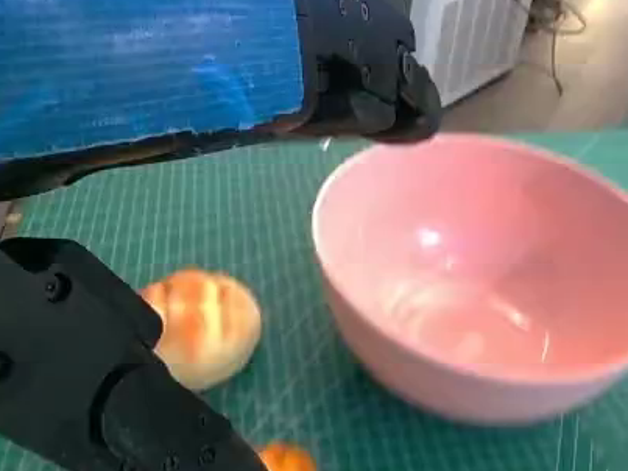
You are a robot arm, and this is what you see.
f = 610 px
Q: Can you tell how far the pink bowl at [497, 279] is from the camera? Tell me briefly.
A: Roughly 41.8 centimeters from the viewpoint.
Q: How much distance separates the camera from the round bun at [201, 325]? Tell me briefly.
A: Estimated at 34.4 centimeters.
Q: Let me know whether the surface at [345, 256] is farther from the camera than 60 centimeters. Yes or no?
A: no
